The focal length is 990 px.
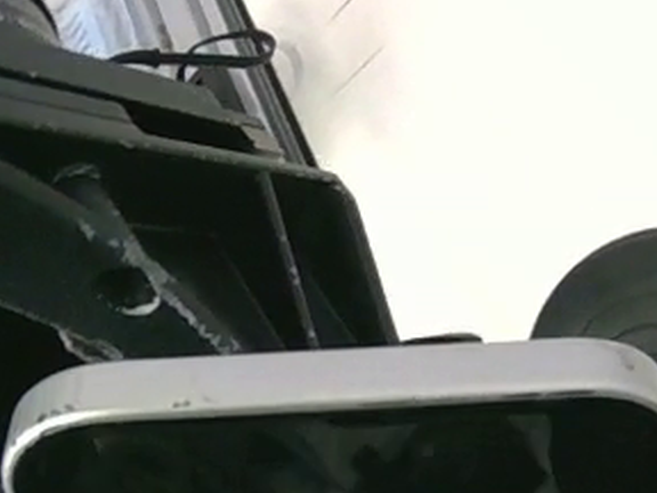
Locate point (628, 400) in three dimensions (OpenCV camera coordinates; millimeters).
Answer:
(31, 16, 99)

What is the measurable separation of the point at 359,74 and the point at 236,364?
41.7cm

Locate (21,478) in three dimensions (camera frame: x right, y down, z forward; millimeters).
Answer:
(-32, 24, 100)

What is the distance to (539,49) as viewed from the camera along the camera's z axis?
0.434m

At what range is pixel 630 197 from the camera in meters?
0.383

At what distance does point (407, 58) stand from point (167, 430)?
407 millimetres

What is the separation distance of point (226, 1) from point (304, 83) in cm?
10.1

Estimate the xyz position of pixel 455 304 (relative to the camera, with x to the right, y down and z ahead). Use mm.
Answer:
(55, 26, 427)

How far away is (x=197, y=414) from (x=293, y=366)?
0.036 ft

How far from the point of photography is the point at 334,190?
20.1 centimetres

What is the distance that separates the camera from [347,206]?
0.663 feet

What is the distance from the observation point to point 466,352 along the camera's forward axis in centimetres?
10.2

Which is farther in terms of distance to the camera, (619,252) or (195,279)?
(619,252)

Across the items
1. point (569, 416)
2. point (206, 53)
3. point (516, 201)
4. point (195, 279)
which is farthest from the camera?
point (206, 53)

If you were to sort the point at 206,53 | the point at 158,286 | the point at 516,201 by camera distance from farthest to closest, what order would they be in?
the point at 206,53 → the point at 516,201 → the point at 158,286

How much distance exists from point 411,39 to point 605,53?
0.109 meters

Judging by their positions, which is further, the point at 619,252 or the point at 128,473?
the point at 619,252

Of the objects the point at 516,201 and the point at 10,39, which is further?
the point at 516,201

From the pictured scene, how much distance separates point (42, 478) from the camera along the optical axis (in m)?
0.100

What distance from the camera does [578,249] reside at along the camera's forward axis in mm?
392

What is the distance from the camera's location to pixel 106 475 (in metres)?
0.101

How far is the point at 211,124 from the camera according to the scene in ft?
0.629

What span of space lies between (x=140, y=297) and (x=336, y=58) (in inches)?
15.14
